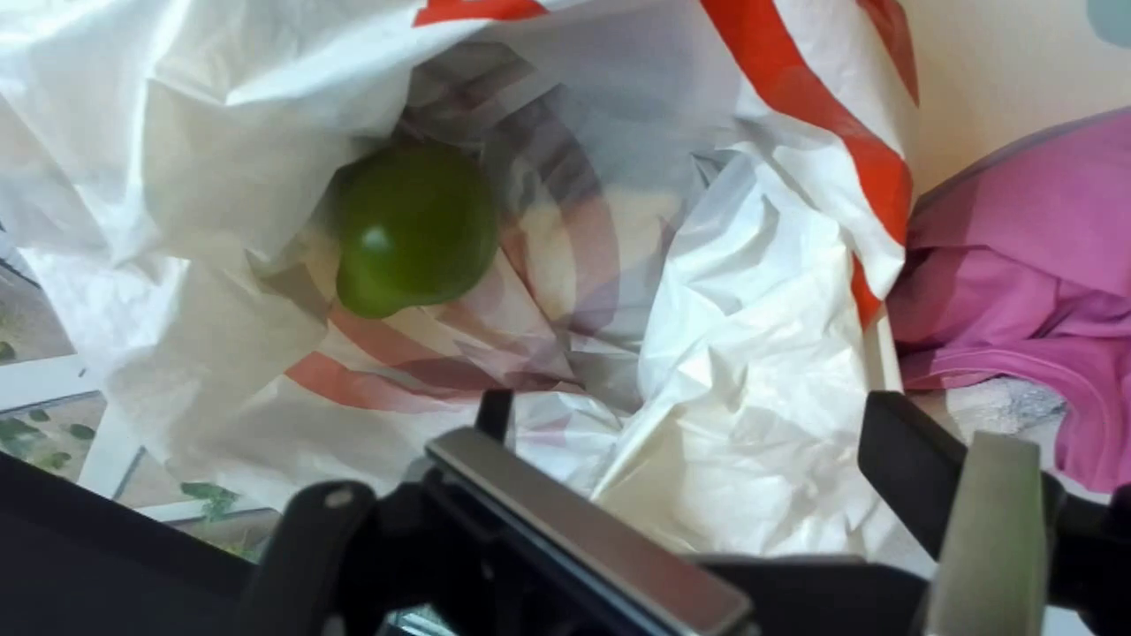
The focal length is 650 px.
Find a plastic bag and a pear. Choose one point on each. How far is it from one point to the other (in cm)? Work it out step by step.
Plastic bag: pixel (751, 299), depth ~ 26.9 cm
Pear: pixel (415, 225), depth ~ 24.9 cm
Offset across the image ~ 13.7 cm
Depth offset = 26.9 - 24.9 = 2.0 cm
Distance = sqrt(offset across the image**2 + depth offset**2) = sqrt(13.7**2 + 2.0**2) = 13.8 cm
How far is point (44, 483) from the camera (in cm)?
86.6
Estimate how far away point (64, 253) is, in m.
0.227
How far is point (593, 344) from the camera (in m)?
0.343
